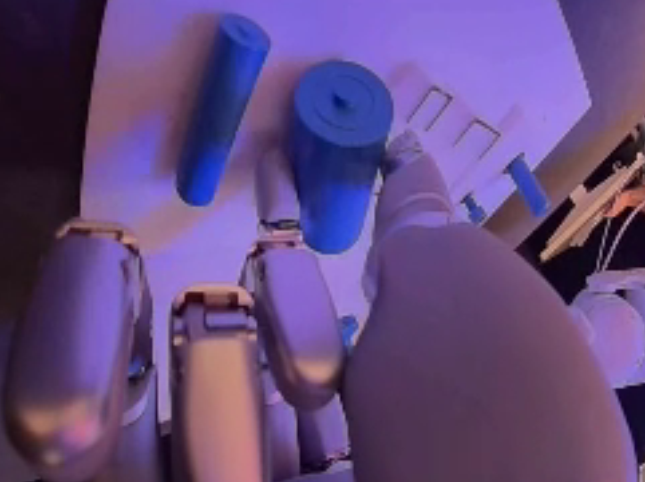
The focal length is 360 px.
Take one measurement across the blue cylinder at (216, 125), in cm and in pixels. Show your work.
True span ~ 4.8 cm
Edge pixels: (192, 205), (249, 20)
Apparent span = sqrt((249 - 192)**2 + (205 - 20)**2) = 194 px
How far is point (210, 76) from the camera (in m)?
0.085
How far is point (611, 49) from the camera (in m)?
0.240
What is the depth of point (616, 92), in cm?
33.8
